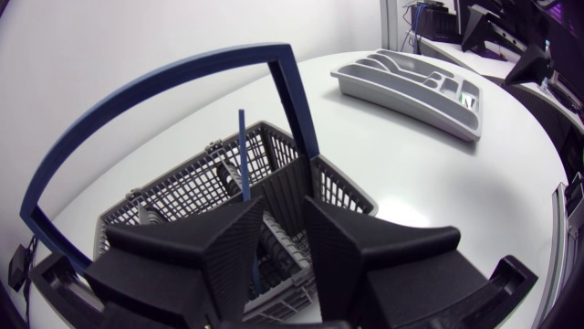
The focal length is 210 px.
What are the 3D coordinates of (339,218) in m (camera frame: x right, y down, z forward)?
(0.019, 0.024, 0.065)

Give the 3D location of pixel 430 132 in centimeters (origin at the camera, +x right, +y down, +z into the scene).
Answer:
(27.5, -3.0, 31.6)

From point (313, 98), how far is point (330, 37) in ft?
1.706

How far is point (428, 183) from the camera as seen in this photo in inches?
9.52

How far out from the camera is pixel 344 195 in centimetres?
14.1

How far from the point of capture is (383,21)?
670 mm

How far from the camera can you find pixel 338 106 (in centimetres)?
43.6

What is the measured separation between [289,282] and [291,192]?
3.44 inches

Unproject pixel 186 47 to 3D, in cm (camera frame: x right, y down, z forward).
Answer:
(-26.8, -28.0, 47.9)

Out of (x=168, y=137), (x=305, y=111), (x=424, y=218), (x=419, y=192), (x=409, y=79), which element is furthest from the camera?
(x=168, y=137)

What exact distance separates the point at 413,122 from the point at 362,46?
83.3 centimetres

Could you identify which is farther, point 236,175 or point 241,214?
point 236,175

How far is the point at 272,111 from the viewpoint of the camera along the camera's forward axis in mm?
468

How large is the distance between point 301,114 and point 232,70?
0.551 meters

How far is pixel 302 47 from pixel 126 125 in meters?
0.673

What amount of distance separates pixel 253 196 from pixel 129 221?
0.156 metres

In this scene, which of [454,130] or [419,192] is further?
[454,130]

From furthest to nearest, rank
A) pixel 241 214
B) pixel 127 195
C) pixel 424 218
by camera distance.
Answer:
pixel 424 218 → pixel 127 195 → pixel 241 214

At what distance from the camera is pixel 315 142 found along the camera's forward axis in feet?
0.495

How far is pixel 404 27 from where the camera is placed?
1.057 meters

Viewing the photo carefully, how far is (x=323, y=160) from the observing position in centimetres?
15.4

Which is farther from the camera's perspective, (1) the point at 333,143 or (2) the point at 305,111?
(1) the point at 333,143

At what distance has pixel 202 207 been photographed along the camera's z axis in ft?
0.705
